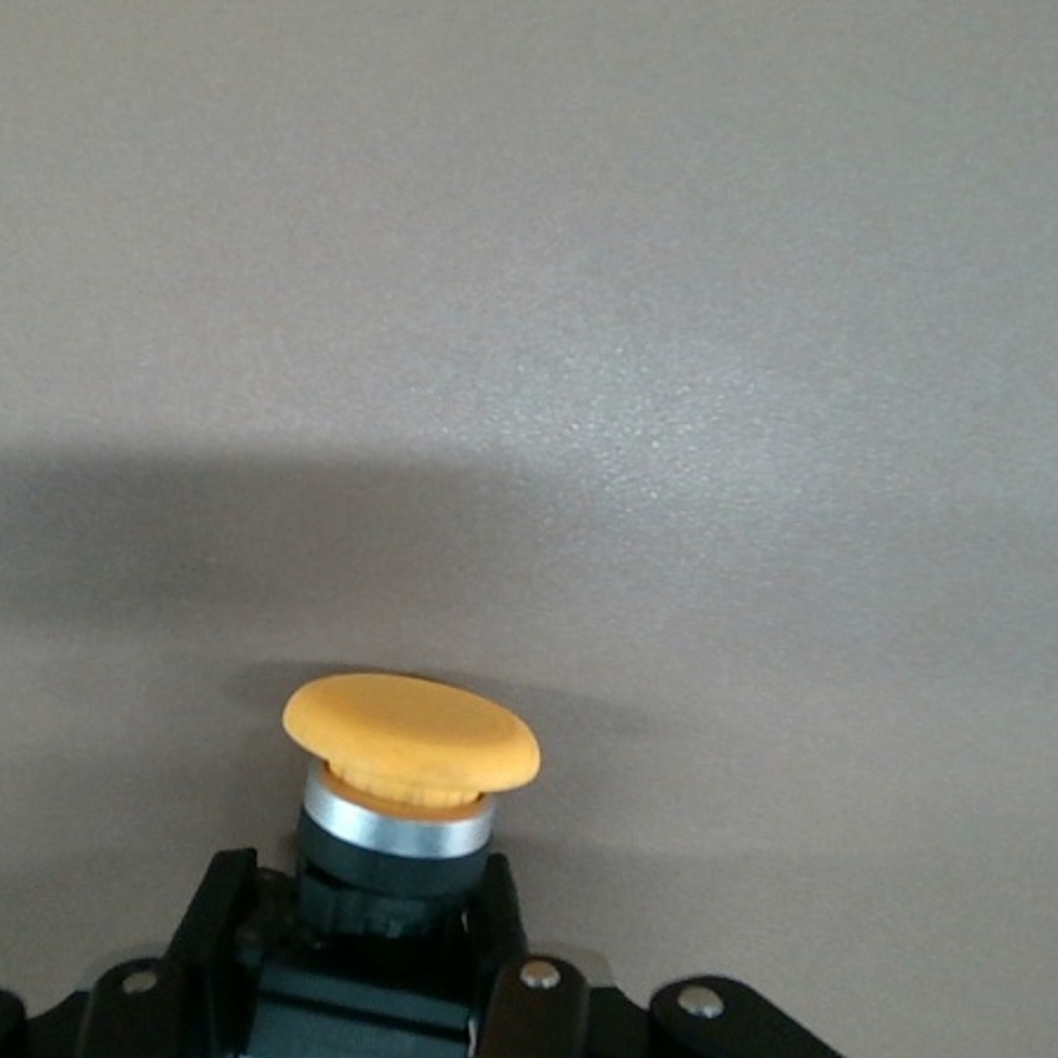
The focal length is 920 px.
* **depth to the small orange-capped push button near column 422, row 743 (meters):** 0.13
